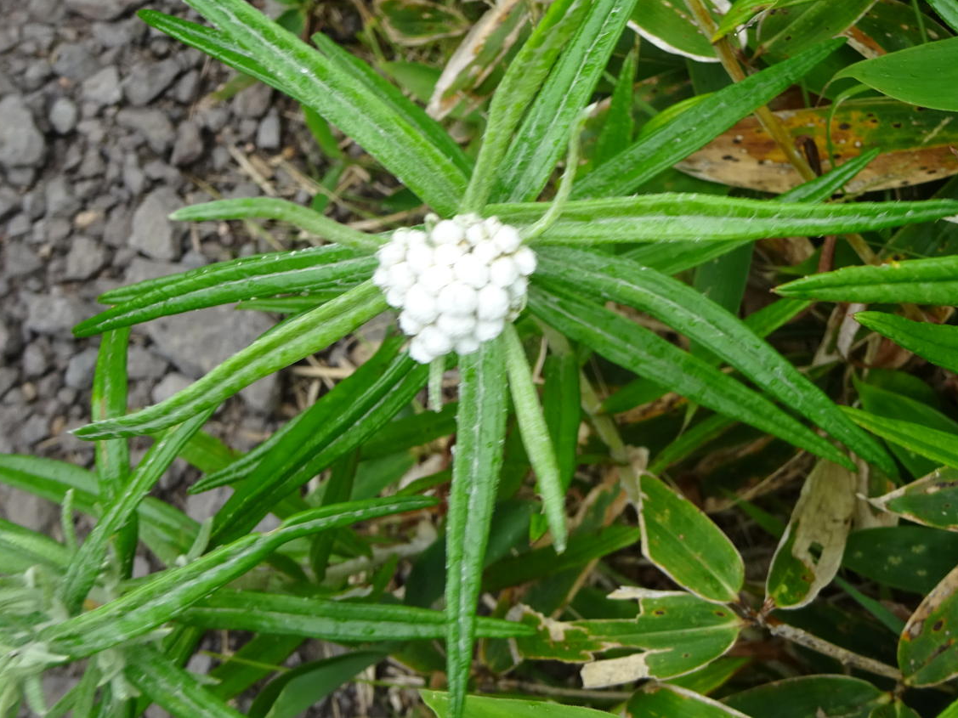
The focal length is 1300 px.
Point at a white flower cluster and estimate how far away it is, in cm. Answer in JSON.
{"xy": [454, 282], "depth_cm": 19.0}
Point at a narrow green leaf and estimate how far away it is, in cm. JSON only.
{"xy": [297, 69], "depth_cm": 20.2}
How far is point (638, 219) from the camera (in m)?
0.192
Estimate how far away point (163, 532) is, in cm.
28.4
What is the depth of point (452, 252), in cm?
19.2
